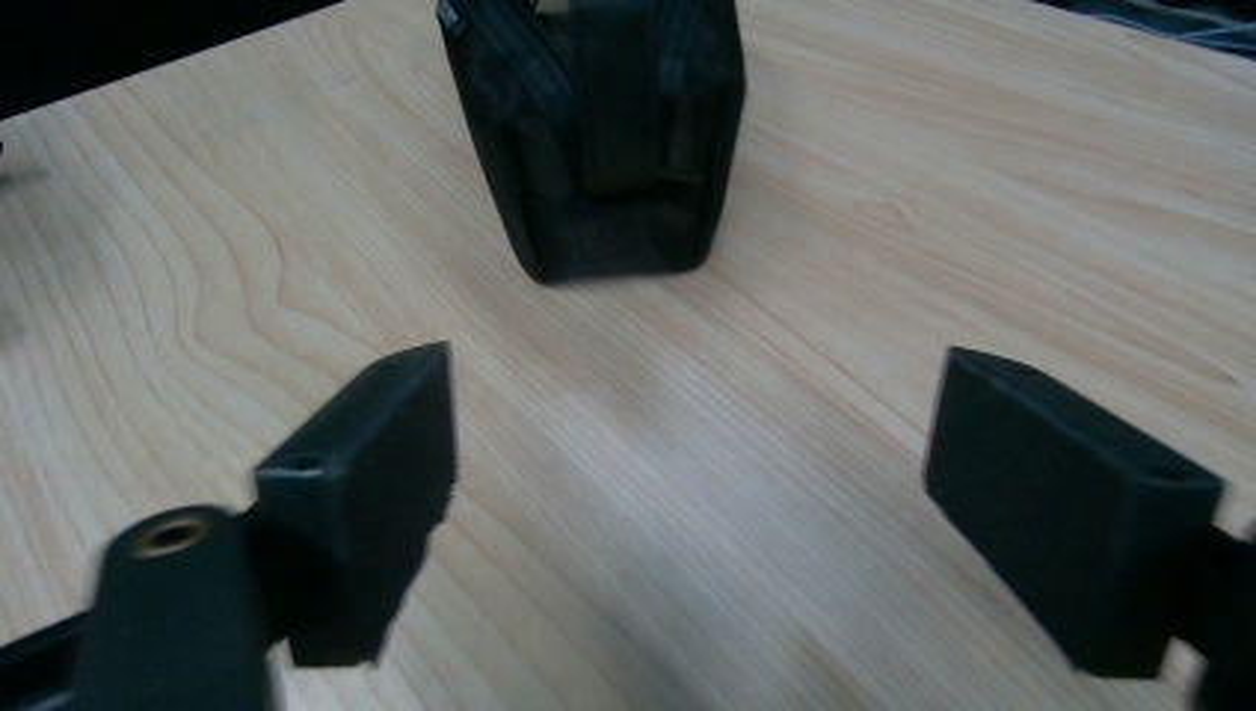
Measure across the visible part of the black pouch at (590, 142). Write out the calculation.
True size ~ 6.7 cm
Edges: (475, 142), (733, 142)
Apparent size = 733 - 475 = 258 px
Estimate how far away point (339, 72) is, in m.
0.30
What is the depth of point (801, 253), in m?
0.21
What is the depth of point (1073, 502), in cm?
7.0
